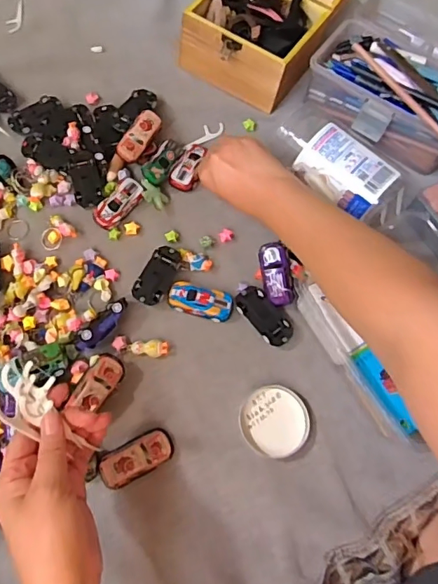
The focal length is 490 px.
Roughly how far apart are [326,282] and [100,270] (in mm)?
236

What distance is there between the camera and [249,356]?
48.2 centimetres

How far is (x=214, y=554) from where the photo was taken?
0.433 metres

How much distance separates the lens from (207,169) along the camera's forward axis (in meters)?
0.485

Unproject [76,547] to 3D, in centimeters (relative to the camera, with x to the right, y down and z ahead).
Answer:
(-9.0, 15.9, 31.3)

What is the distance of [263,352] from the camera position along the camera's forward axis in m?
0.483

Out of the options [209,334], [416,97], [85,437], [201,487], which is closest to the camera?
[85,437]

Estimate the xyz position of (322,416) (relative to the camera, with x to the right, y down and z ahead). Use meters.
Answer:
(0.097, 0.118, 0.479)

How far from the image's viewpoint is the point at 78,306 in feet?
1.622

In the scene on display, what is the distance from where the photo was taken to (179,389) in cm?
47.2

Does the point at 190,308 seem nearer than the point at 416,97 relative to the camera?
Yes

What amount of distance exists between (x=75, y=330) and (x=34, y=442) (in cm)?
13.2

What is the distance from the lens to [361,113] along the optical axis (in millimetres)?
574

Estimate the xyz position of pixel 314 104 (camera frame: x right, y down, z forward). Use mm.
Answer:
(119, -235, 606)

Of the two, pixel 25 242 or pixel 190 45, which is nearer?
pixel 25 242

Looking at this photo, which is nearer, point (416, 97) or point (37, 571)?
point (37, 571)

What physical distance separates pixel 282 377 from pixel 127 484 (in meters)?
0.171

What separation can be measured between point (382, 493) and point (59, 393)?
0.312 metres

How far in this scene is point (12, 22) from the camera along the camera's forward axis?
2.035 feet

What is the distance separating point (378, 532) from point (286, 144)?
15.26 inches

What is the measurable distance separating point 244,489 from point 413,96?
44.6 cm

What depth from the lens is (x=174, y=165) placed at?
54.8 cm

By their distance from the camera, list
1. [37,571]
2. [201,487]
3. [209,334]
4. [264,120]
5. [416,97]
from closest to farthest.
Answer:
[37,571] < [201,487] < [209,334] < [416,97] < [264,120]
